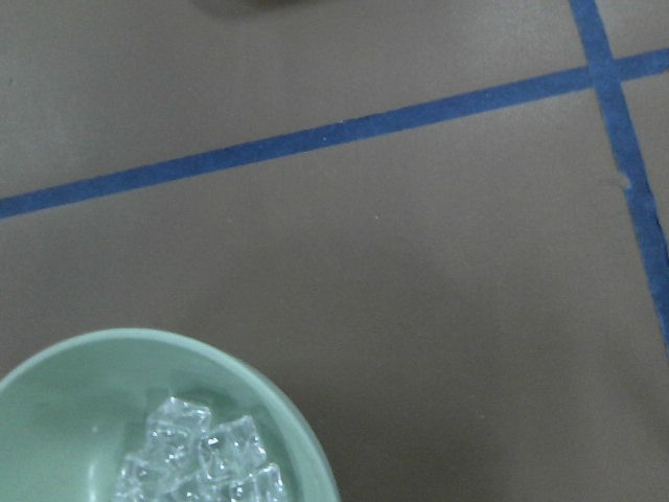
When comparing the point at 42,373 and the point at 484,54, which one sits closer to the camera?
the point at 42,373

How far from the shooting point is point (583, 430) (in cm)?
17.4

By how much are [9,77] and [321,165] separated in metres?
0.17

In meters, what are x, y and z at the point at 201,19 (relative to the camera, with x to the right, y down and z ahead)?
(-0.063, -0.108, 0.226)

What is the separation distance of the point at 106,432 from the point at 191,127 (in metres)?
0.13

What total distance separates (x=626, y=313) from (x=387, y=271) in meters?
0.09

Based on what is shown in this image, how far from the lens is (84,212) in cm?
22.2

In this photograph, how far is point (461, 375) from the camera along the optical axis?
0.602ft

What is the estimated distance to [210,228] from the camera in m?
0.21

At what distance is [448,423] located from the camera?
18.2cm

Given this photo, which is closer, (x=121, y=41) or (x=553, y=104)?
(x=553, y=104)

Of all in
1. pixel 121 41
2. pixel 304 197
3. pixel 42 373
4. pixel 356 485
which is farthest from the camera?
pixel 121 41

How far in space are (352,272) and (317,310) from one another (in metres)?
0.02

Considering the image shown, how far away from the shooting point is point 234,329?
0.20 m

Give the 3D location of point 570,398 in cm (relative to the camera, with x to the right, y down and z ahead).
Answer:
(8.5, 5.4, 17.6)

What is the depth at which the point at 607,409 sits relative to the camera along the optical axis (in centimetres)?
17.3

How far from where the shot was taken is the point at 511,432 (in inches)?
6.99

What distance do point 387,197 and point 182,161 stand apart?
9.4 cm

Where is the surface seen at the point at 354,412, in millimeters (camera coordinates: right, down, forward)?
(7, 63, 188)

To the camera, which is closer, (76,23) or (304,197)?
(304,197)

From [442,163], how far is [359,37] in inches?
2.69

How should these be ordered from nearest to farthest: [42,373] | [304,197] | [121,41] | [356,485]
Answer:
[42,373] < [356,485] < [304,197] < [121,41]

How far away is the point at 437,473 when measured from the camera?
18.0 cm
